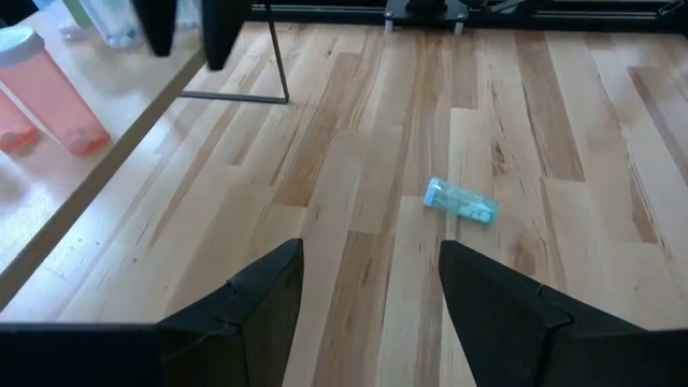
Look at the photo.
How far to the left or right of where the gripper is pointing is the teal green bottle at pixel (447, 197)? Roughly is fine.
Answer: 8 centimetres right or so.
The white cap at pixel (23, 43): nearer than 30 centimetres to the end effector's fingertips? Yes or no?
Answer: Yes.
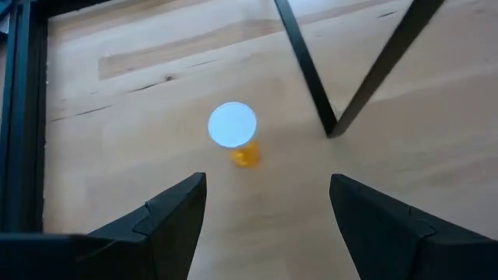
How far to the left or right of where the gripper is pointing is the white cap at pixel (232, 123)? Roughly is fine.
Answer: 2 centimetres left or so.
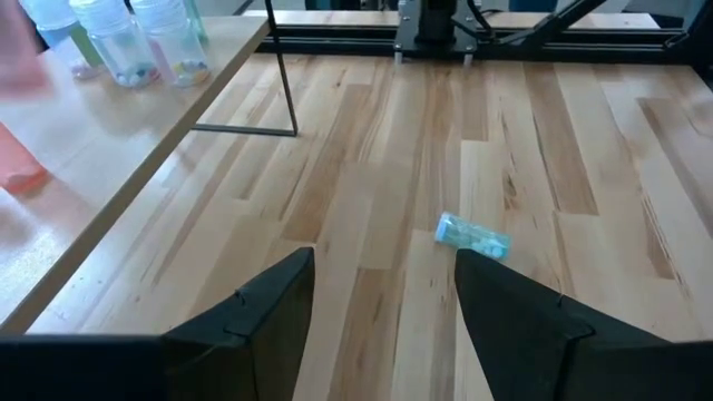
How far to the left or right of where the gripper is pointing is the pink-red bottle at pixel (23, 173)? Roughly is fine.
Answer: 20 centimetres left or so.
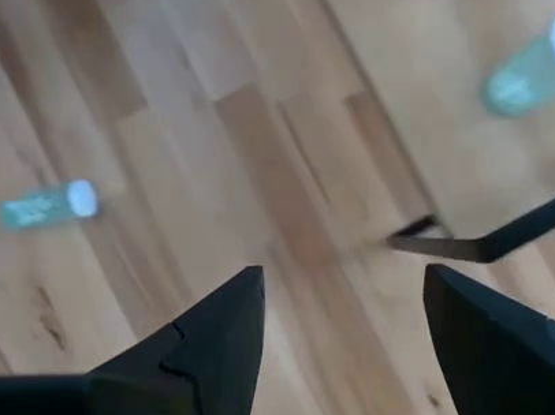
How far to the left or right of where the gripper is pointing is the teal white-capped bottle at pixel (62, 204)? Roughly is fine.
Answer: 19 centimetres left or so.
